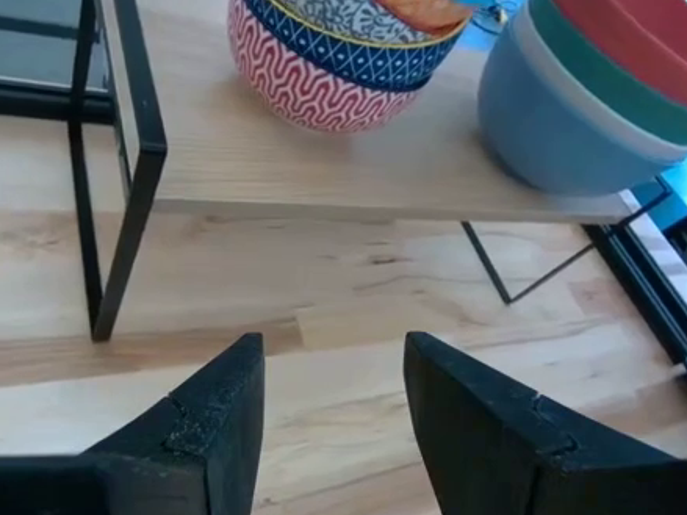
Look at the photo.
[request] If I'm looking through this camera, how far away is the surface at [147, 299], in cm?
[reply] 35.5 cm.
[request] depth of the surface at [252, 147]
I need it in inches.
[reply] Roughly 10.6 in.
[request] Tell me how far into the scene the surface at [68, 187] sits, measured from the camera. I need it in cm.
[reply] 37.2 cm from the camera.
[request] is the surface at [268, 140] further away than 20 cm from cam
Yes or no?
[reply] yes
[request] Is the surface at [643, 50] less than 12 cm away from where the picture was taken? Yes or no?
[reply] no
